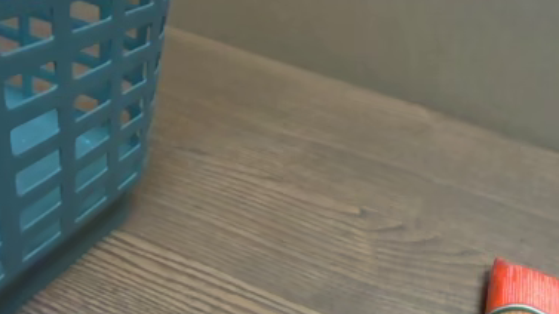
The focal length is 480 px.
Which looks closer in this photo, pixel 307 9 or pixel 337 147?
pixel 337 147

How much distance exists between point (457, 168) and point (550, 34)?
0.189 meters

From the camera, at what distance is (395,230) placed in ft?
1.272

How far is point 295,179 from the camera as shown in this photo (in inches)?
16.84

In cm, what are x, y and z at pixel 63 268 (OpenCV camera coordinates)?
(-13.2, 6.9, 30.9)

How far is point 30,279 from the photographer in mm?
281

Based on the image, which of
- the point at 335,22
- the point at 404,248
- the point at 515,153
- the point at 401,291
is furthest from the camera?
the point at 335,22

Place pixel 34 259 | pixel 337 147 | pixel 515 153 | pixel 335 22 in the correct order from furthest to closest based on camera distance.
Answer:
pixel 335 22 > pixel 515 153 > pixel 337 147 > pixel 34 259

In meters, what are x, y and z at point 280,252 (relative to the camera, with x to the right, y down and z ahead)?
(0.002, 0.070, 0.349)

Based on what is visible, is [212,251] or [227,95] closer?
[212,251]

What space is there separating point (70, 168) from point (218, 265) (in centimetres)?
12.2

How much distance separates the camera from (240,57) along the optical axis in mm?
648

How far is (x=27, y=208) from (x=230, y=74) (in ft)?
1.209

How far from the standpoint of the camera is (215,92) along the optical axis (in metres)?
0.549

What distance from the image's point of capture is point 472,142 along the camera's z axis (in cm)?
54.0

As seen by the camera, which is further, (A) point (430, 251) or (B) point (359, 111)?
(B) point (359, 111)

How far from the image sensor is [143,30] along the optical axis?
27.8cm

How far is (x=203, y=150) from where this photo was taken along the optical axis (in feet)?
1.465

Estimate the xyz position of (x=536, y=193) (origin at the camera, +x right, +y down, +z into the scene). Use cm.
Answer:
(26.3, 3.7, 46.5)

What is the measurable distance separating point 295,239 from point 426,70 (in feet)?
1.067

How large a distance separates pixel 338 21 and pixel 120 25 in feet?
1.309

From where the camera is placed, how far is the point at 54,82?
0.233 m

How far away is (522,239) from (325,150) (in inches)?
7.88
